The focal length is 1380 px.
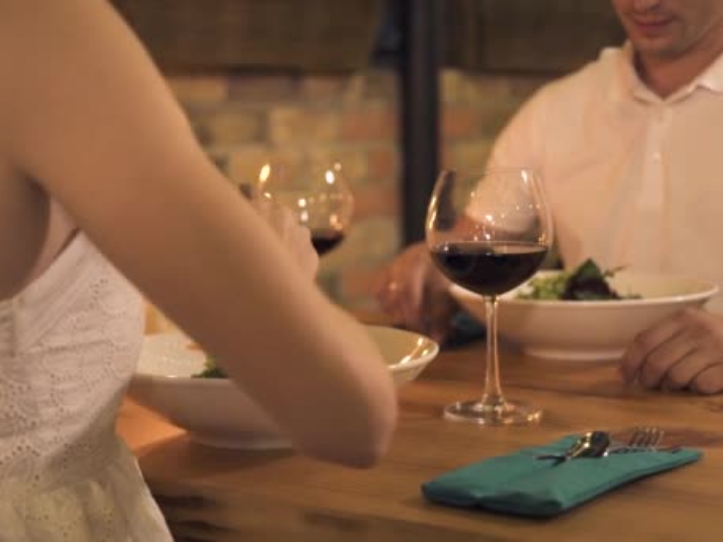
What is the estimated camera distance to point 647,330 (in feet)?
4.97

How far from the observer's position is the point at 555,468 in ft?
3.68

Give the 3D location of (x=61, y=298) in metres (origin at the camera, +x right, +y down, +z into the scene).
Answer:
(-0.22, 0.02, 1.02)

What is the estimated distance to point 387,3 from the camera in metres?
3.58

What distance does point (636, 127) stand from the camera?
2.28 metres

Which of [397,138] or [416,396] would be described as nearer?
[416,396]

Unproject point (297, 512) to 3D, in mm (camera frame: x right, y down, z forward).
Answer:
(-53, 199, 1136)

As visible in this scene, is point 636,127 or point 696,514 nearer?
point 696,514

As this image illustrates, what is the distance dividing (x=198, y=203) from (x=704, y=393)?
797 mm

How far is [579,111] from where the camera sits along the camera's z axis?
7.82 ft

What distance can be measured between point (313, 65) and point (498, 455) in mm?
2161

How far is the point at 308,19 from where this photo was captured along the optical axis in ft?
10.6

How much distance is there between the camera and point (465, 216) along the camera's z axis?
139cm

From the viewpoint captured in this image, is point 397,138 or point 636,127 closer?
point 636,127

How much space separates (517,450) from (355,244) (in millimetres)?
2323

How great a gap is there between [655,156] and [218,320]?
4.88 feet

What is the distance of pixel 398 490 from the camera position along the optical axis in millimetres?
1152

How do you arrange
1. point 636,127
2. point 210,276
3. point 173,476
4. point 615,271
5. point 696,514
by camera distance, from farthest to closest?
point 636,127 → point 615,271 → point 173,476 → point 696,514 → point 210,276

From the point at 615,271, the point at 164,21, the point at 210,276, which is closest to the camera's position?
the point at 210,276

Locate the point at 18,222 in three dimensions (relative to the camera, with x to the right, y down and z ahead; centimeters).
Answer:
(-23, -3, 92)

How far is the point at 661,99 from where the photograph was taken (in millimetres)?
2243

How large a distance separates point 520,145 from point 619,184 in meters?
0.22

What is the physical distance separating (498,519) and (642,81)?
136cm
